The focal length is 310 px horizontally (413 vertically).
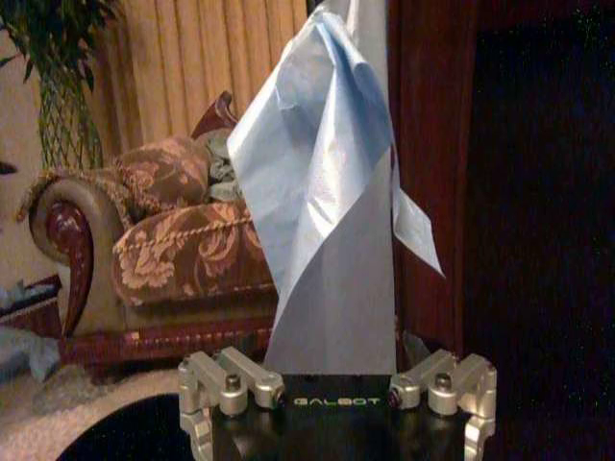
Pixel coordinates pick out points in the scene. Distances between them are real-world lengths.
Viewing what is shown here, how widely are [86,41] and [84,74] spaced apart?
6.69 inches

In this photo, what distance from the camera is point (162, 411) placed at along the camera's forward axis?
579 millimetres

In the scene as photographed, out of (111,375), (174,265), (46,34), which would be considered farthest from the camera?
(46,34)

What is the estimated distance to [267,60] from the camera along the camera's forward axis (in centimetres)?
241.8

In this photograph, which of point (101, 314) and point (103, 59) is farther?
point (103, 59)

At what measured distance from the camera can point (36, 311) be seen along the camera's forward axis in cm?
145.8

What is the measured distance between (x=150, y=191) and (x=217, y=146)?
726mm

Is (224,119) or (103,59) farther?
(103,59)

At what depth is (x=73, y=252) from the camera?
1088 mm

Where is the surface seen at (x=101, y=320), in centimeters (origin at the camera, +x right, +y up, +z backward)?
(-76.9, -22.8, -113.4)

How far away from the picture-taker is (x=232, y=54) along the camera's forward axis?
2.445 m

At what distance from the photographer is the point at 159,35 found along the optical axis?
2473mm

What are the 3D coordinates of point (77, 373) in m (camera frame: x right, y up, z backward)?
(-0.966, -0.420, -1.278)

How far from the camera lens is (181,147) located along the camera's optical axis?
1.423 metres

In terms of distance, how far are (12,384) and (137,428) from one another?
1103 mm

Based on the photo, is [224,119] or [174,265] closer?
[174,265]

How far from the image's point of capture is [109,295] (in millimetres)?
1114

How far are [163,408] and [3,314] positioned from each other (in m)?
1.349

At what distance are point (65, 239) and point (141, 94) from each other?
70.52 inches

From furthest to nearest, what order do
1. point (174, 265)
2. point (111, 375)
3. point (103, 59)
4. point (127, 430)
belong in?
point (103, 59) → point (111, 375) → point (174, 265) → point (127, 430)

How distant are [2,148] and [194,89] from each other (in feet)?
4.250

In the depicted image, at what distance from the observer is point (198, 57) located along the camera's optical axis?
2485 mm

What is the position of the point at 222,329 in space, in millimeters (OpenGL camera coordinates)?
(-318, -248, -1116)
